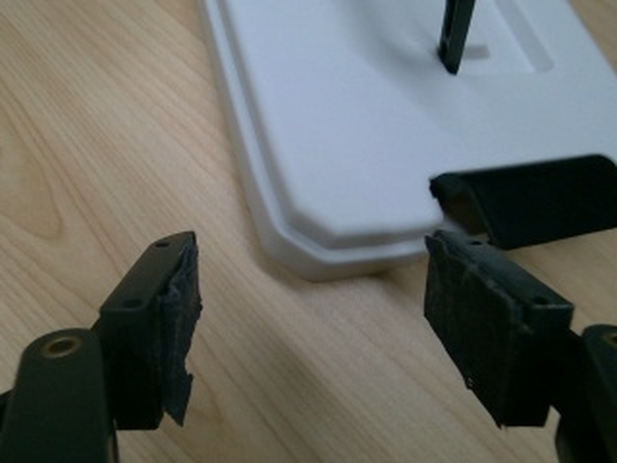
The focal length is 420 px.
Operator: Estimate depth: the lid @ column 409, row 116.
A) 319 mm
B) 161 mm
C) 82 mm
D) 41 mm
Robot: B
Operator: Camera distance of the spot at column 351, row 313?
A) 159 mm
B) 284 mm
Robot: A
Operator: Is it the spot at column 101, row 413 or the spot at column 114, row 245 that's farther from the camera?
A) the spot at column 114, row 245
B) the spot at column 101, row 413
Robot: A
Operator: What's the camera's distance to the spot at column 616, row 43?
A) 65 mm
B) 286 mm
C) 136 mm
Robot: B
Operator: Which is the more distant of the spot at column 490, row 37 and the spot at column 64, row 296?
A) the spot at column 64, row 296
B) the spot at column 490, row 37
Robot: B
Operator: Let me know whether the spot at column 319, row 193 is farther from the camera than 74 mm.
A) Yes
B) No
Robot: A
Operator: Q: distance between the spot at column 114, row 245 and the spot at column 64, row 296?
Robot: 23 mm
